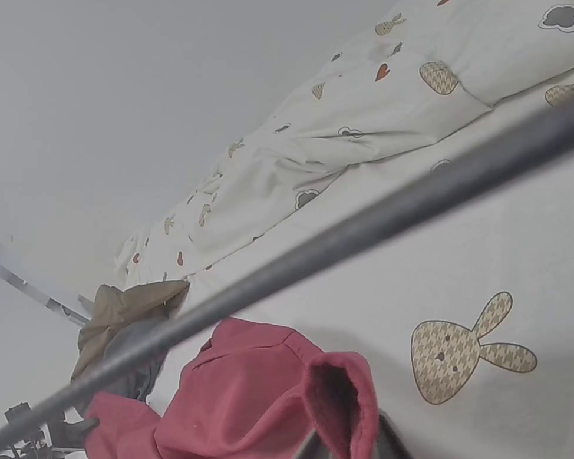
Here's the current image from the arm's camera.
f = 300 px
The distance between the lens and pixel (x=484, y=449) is 115 millimetres.
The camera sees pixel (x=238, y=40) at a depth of 832 millimetres.
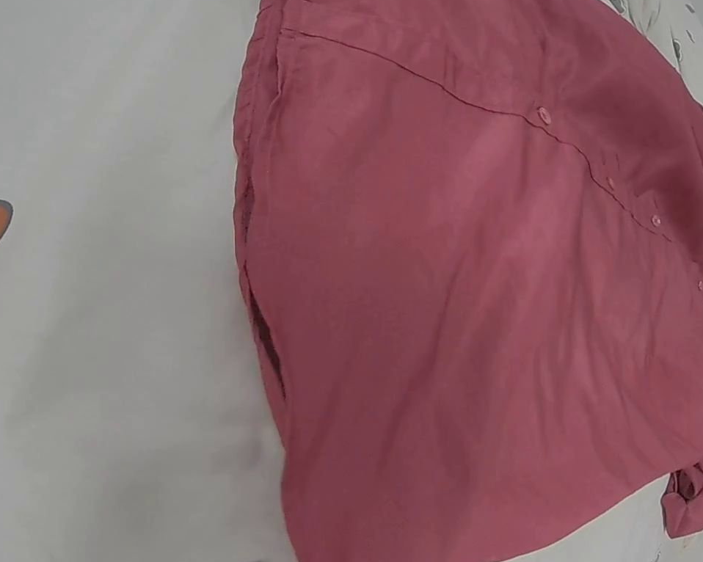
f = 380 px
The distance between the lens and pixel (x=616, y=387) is 216 millimetres.
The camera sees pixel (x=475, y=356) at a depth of 157 millimetres.
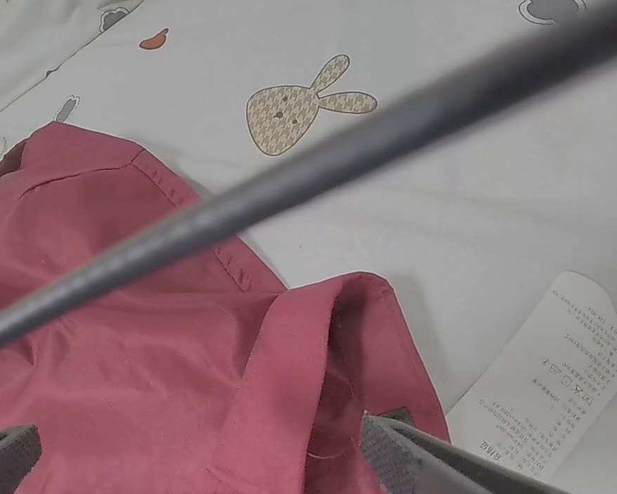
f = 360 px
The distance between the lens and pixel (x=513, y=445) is 134 millimetres.
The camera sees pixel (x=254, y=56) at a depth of 261 millimetres.
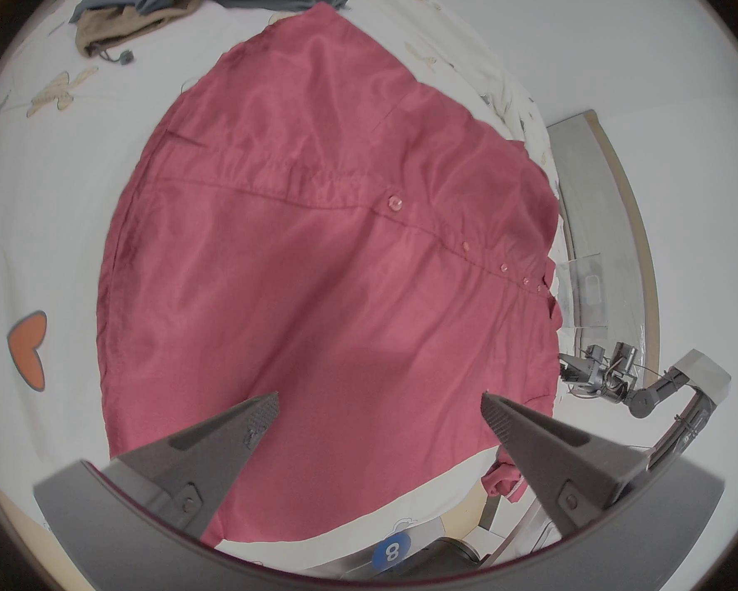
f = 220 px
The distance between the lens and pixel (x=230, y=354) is 97 millimetres.
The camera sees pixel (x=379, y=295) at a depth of 143 millimetres.
